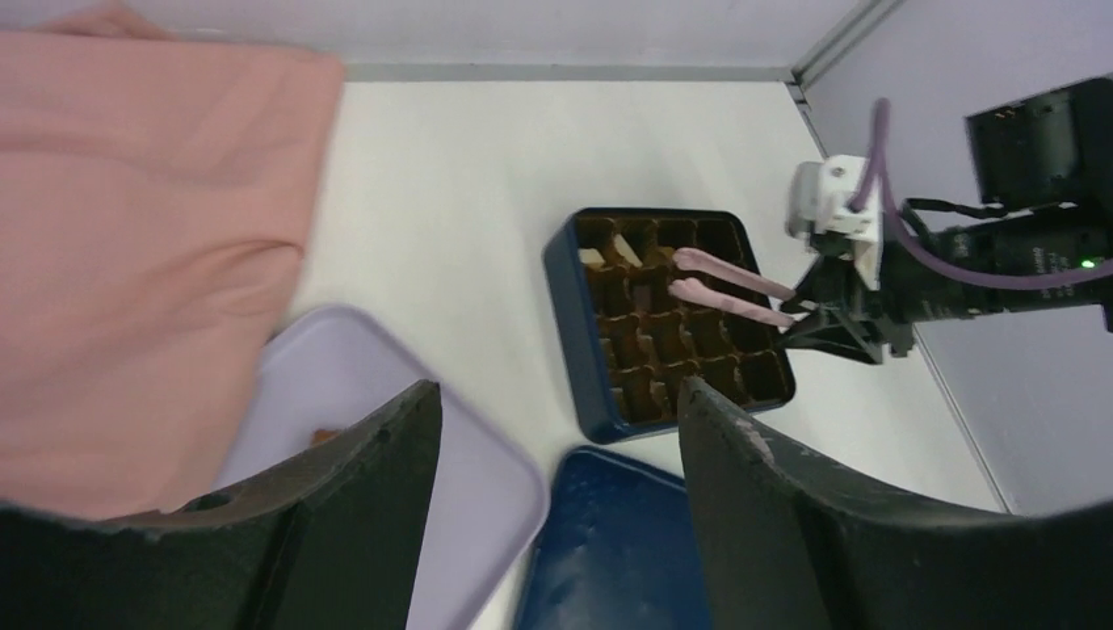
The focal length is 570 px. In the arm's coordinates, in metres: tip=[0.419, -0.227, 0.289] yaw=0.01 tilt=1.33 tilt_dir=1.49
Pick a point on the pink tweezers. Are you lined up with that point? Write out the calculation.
Pink tweezers: at (689, 289)
Where the gripper would land if lowered straight down: (410, 502)
Gap right in the picture ~ 0.170 m
Gap up in the picture ~ 0.146 m
Picture right, in the arm's axes = (cos(yaw), sin(yaw)) = (cos(0.01), sin(0.01)) = (1.000, 0.010)
Picture up, in the arm's axes = (-sin(yaw), cos(yaw)) = (-0.010, 1.000)
Move = gap right * picture right + gap up * picture up = 0.170 * (1.000, 0.010) + 0.146 * (-0.010, 1.000) = (0.169, 0.148) m
Target = tip + move = (0.419, -0.227) + (0.169, 0.148) = (0.588, -0.079) m
Length of the move = sqrt(0.169**2 + 0.148**2) = 0.225 m
Lined up (within 0.02 m)? 0.225 >= 0.02, so no
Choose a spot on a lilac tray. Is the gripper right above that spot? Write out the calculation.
Lilac tray: at (337, 368)
Where the gripper would land if lowered straight down: (410, 502)
Gap right in the picture ~ -0.060 m
Gap up in the picture ~ 0.087 m
Picture right, in the arm's axes = (cos(yaw), sin(yaw)) = (cos(0.01), sin(0.01)) = (1.000, 0.010)
Picture up, in the arm's axes = (-sin(yaw), cos(yaw)) = (-0.010, 1.000)
Move = gap right * picture right + gap up * picture up = -0.060 * (1.000, 0.010) + 0.087 * (-0.010, 1.000) = (-0.061, 0.086) m
Target = tip + move = (0.419, -0.227) + (-0.061, 0.086) = (0.358, -0.141) m
Length of the move = sqrt((-0.061)**2 + 0.086**2) = 0.105 m
Lined up (within 0.02 m)? 0.105 >= 0.02, so no
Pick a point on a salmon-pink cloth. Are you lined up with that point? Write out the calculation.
Salmon-pink cloth: at (164, 134)
Where the gripper would land if lowered straight down: (410, 502)
Gap right in the picture ~ -0.193 m
Gap up in the picture ~ 0.224 m
Picture right, in the arm's axes = (cos(yaw), sin(yaw)) = (cos(0.01), sin(0.01)) = (1.000, 0.010)
Picture up, in the arm's axes = (-sin(yaw), cos(yaw)) = (-0.010, 1.000)
Move = gap right * picture right + gap up * picture up = -0.193 * (1.000, 0.010) + 0.224 * (-0.010, 1.000) = (-0.195, 0.222) m
Target = tip + move = (0.419, -0.227) + (-0.195, 0.222) = (0.224, -0.005) m
Length of the move = sqrt((-0.195)**2 + 0.222**2) = 0.295 m
Lined up (within 0.02 m)? 0.295 >= 0.02, so no
